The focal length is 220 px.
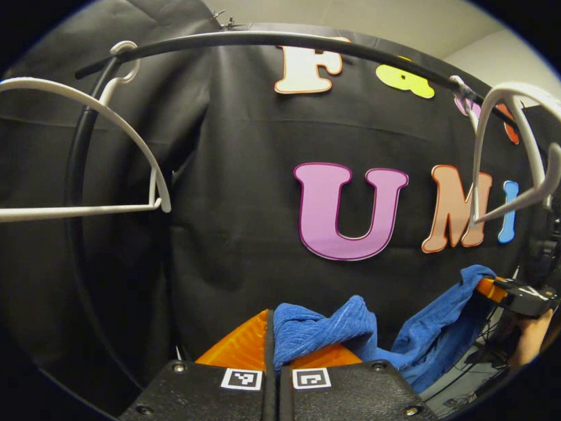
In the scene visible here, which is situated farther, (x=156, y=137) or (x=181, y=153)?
(x=181, y=153)

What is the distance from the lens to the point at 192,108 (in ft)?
1.520

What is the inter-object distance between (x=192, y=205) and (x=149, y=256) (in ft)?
0.605

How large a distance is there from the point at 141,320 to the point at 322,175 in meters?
0.623

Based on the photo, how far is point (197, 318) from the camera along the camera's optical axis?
505mm

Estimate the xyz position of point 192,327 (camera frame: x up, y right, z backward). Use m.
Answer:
(-0.382, -0.252, -0.502)

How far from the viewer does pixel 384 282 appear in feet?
1.765

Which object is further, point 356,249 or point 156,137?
point 356,249

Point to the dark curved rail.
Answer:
(279, 39)

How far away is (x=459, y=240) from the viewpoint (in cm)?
51.6

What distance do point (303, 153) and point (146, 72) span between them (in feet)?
1.474

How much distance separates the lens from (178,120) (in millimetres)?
431

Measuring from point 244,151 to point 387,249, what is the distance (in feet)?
1.604

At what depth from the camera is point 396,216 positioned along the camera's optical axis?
21.05 inches

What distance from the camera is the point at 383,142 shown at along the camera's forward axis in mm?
530

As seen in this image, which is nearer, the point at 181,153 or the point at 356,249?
the point at 181,153

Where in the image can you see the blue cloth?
[319,331]

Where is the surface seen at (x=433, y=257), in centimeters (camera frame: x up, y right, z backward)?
(-16.2, 46.5, -52.8)

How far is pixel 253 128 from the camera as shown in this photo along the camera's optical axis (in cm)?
54.2
